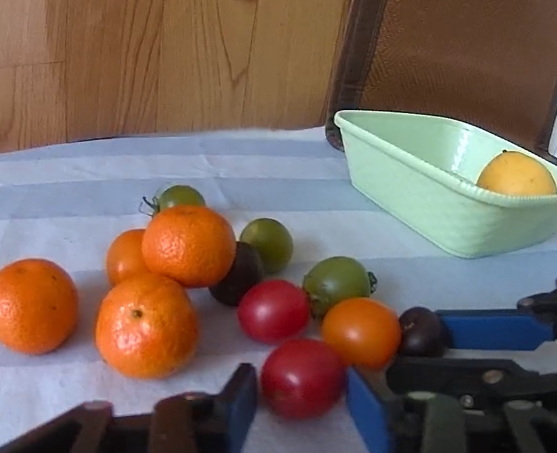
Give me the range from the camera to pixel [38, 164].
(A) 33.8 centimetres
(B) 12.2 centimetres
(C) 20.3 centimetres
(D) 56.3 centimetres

(A) 33.8 centimetres

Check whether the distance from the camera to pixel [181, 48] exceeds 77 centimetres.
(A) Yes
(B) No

(B) No

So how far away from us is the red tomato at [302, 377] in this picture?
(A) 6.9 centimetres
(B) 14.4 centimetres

(B) 14.4 centimetres

